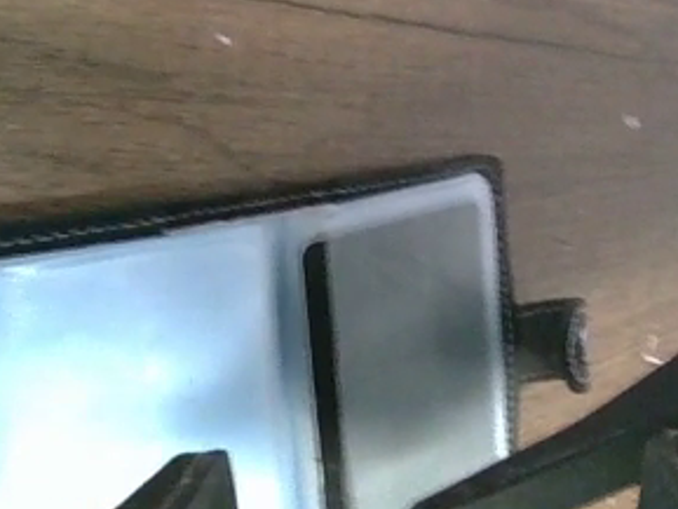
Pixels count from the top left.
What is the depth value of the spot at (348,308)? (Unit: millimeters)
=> 192
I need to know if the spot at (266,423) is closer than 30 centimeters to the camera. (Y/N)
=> Y
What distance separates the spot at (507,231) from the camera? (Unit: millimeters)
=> 241
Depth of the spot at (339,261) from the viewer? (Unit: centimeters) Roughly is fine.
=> 19
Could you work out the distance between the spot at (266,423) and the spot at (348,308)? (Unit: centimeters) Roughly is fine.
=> 3
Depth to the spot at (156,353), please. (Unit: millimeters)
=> 164
